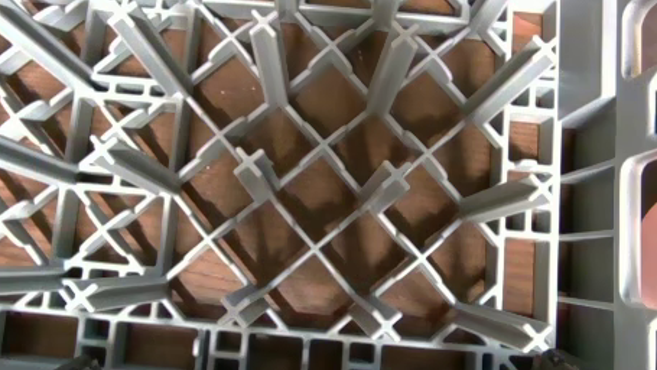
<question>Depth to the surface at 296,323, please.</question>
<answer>roughly 24.6 cm</answer>
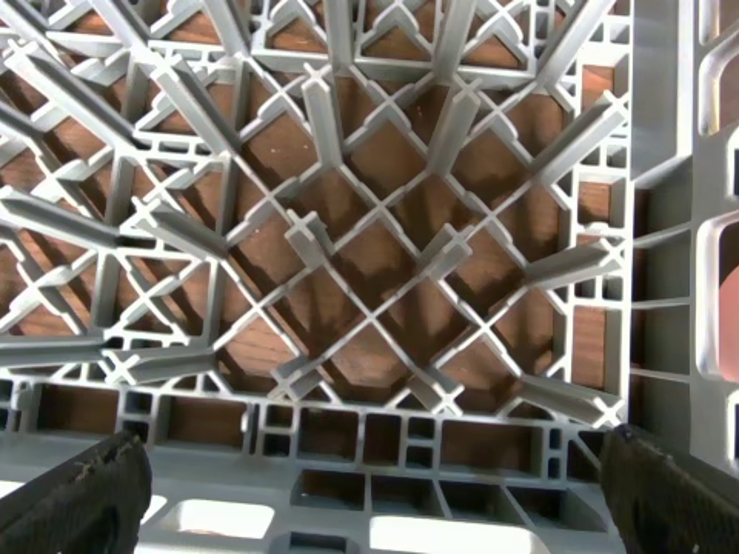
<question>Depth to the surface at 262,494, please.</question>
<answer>roughly 19.6 cm</answer>
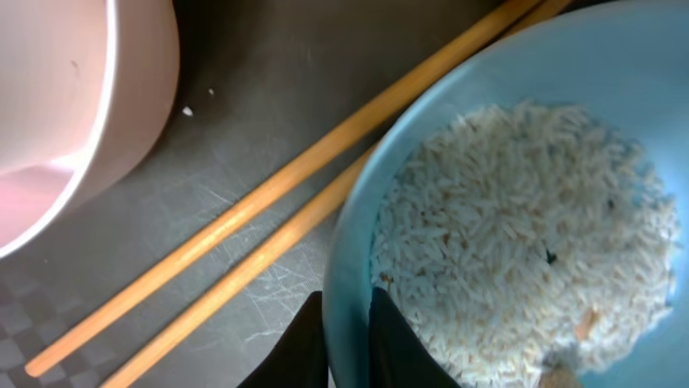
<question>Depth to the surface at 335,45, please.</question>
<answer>roughly 10.8 cm</answer>
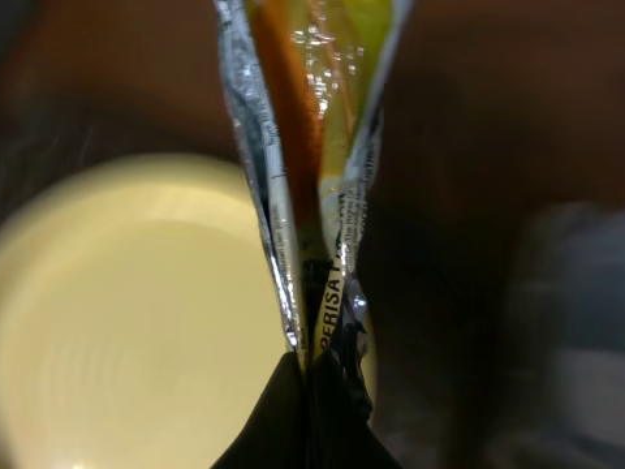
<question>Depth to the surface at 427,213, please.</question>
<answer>roughly 23.5 cm</answer>
